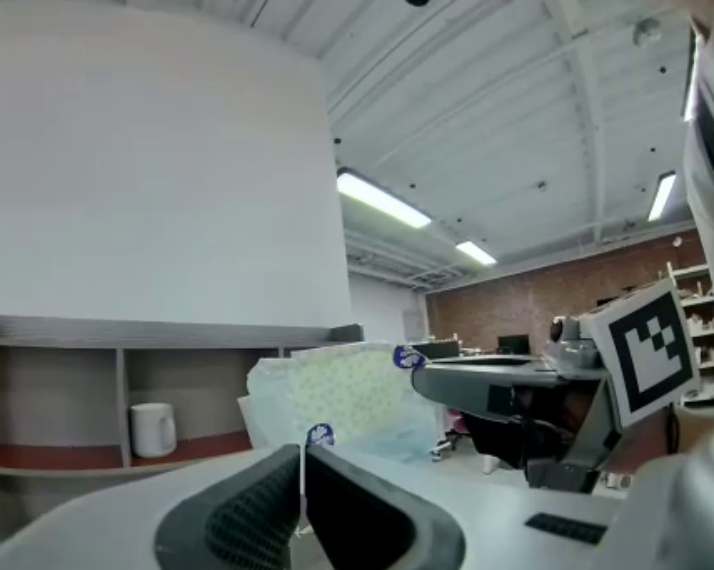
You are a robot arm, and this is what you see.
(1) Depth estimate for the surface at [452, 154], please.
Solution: 2205 mm
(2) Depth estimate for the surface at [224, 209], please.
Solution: 600 mm
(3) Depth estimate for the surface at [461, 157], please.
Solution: 2244 mm
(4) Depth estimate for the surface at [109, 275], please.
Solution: 363 mm
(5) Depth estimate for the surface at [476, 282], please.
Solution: 4965 mm
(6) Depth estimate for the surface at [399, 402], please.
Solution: 184 mm
